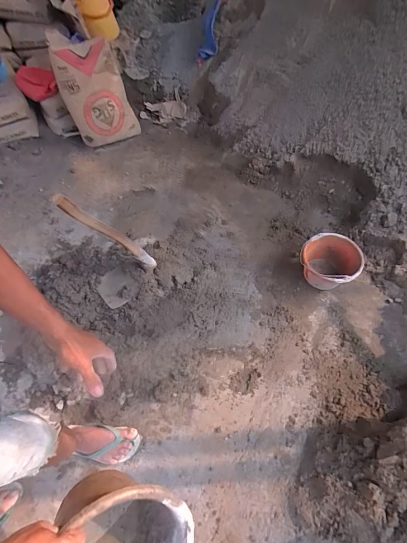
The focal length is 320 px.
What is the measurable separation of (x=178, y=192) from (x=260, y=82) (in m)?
0.777

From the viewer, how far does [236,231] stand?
5.121 feet

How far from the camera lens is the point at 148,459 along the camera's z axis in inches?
40.46

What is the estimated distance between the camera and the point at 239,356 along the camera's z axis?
48.18 inches

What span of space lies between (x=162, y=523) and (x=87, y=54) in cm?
174.4

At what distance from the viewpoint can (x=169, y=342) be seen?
3.936 feet

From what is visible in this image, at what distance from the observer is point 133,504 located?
659 millimetres

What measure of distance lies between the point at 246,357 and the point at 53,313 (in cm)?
87.6

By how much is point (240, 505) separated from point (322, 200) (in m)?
1.422

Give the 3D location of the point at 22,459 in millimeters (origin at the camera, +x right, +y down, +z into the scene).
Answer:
(-332, 344, 577)

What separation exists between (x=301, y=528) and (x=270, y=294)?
2.629 feet

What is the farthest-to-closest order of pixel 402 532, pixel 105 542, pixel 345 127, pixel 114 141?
pixel 114 141, pixel 345 127, pixel 402 532, pixel 105 542

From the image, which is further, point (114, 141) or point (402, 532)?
point (114, 141)

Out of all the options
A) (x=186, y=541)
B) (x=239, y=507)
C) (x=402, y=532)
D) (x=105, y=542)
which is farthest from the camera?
(x=239, y=507)

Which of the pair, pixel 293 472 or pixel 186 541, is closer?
pixel 186 541

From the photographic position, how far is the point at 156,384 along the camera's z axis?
1134mm

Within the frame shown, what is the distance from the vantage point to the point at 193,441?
41.70 inches

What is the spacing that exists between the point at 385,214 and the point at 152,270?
1103mm

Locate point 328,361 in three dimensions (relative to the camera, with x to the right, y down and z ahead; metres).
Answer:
(0.482, 0.346, 1.217)

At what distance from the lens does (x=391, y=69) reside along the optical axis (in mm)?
1414

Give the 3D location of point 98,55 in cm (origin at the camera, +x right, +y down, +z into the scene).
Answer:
(-48.6, -99.5, 145.7)

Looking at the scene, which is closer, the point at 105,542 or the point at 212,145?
the point at 105,542

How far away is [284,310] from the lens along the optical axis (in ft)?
4.386
